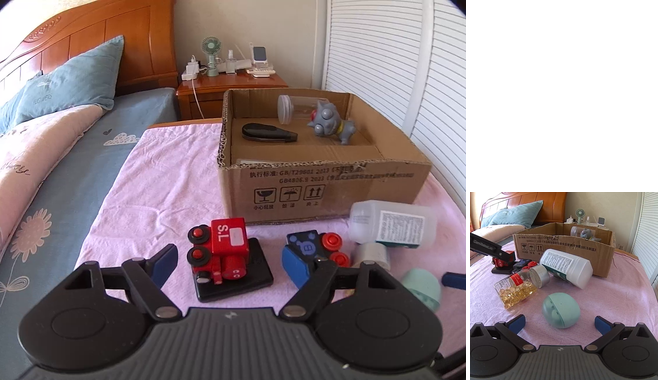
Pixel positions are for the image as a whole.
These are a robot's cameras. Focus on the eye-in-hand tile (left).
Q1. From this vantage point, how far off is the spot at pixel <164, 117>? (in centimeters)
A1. around 73.9 centimeters

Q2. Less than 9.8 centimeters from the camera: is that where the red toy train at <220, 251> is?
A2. nope

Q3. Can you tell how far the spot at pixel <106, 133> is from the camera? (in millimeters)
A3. around 616 millimeters

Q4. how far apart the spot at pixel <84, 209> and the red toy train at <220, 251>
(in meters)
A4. around 0.360 meters

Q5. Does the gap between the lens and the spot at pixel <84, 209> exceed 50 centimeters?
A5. nope

